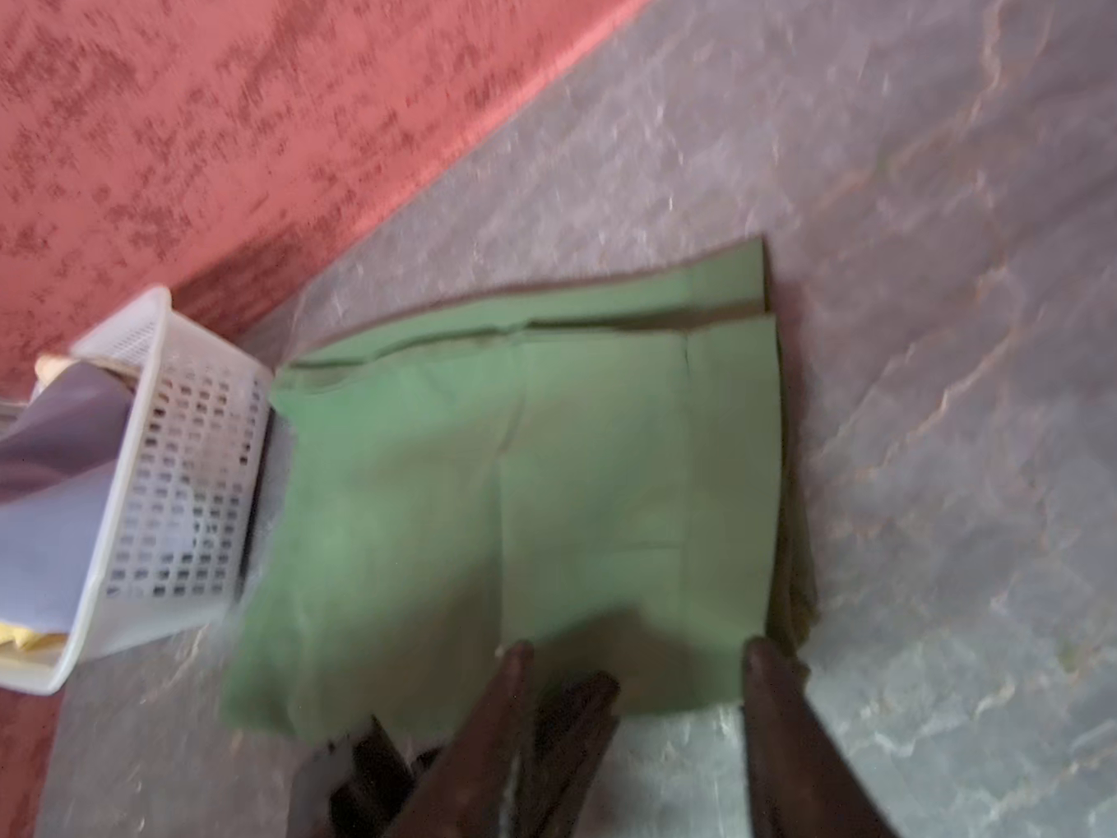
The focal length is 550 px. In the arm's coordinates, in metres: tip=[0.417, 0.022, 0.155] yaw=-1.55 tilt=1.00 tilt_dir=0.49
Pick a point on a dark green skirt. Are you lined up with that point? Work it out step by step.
Dark green skirt: at (535, 494)
Where the gripper would land if it went straight down: (853, 640)
Gap right in the picture ≈ -0.146 m
Gap up in the picture ≈ 0.059 m
Picture right, in the arm's axes = (cos(yaw), sin(yaw)) = (cos(-1.55), sin(-1.55)) = (0.021, -1.000)
Picture up, in the arm's axes = (-sin(yaw), cos(yaw)) = (1.000, 0.021)
Move = gap right × picture right + gap up × picture up = -0.146 × (0.021, -1.000) + 0.059 × (1.000, 0.021) = (0.056, 0.147) m
New position = tip + move = (0.417, 0.022) + (0.056, 0.147) = (0.473, 0.169) m
Length of the move = √(0.056² + 0.147²) = 0.157 m
Lined up (within 0.02 m)? 0.157 ≥ 0.02, so no
